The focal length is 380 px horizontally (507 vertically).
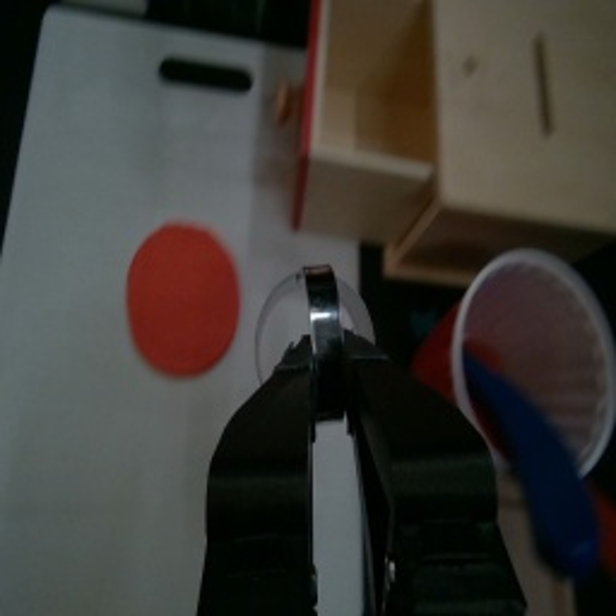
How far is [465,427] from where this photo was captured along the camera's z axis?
0.253ft

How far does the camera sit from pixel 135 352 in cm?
30.0

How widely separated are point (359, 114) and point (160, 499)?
1.026ft

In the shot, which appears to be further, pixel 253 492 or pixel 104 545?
pixel 104 545

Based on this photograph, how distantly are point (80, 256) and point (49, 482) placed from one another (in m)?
0.134

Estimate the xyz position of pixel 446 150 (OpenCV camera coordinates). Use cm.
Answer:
(9.2, -7.8, 24.5)

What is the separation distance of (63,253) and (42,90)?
0.124m

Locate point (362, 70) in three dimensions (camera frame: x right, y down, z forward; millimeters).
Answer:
(53, -166, 349)

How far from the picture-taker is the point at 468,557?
6.6 cm

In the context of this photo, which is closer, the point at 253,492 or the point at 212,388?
the point at 253,492

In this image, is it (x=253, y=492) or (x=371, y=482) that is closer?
(x=253, y=492)

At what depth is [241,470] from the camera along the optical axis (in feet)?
0.236

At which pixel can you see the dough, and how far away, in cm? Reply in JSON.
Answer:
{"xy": [186, 297], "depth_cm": 30.7}

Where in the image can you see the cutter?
(314,306)

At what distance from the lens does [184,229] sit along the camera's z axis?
31.7 cm

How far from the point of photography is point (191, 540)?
0.921ft

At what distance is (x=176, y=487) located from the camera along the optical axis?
0.286 m

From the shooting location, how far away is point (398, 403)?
0.289 ft

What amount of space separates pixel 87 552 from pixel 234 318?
165 mm
